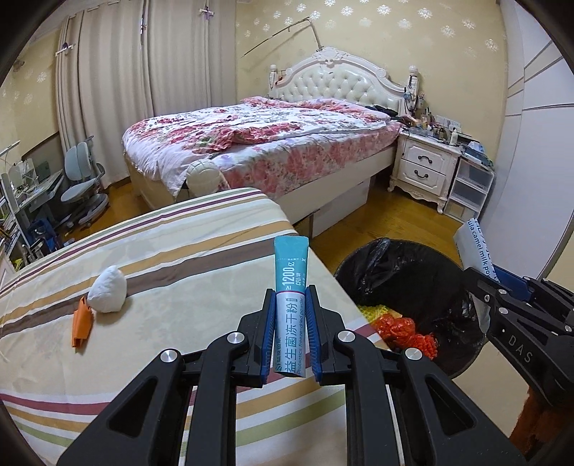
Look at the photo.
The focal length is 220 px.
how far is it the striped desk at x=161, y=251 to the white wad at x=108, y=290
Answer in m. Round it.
0.10

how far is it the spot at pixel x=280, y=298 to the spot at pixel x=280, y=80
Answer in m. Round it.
3.08

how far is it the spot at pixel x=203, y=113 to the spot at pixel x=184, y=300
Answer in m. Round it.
2.11

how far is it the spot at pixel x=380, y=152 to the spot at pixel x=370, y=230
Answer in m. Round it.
0.56

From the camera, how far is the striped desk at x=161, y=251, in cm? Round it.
26

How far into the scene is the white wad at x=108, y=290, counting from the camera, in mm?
165

